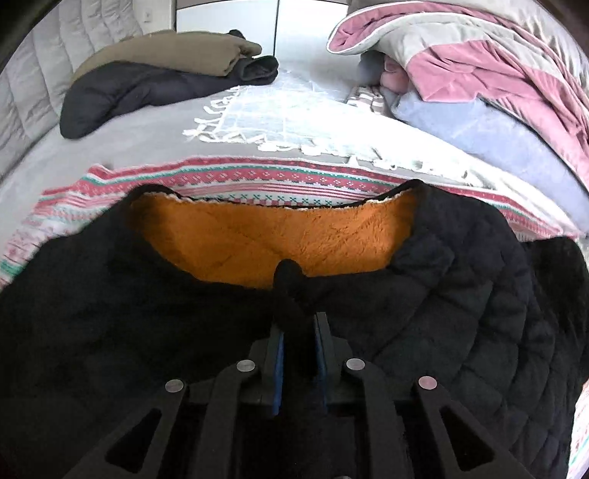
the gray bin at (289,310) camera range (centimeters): Can't see any gray bin.
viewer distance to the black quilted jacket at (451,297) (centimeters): 13.6
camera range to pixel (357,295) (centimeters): 13.9
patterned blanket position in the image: (221,178)
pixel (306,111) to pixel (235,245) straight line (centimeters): 30.5
